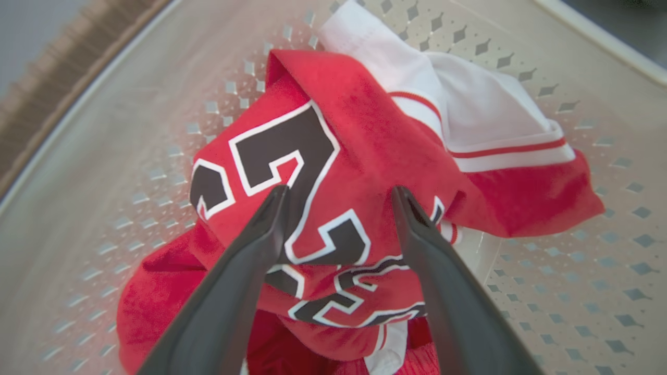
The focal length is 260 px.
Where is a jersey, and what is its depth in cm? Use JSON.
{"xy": [378, 116], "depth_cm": 10.9}
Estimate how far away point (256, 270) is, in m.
0.072
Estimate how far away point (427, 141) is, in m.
0.109
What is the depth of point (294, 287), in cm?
10.6
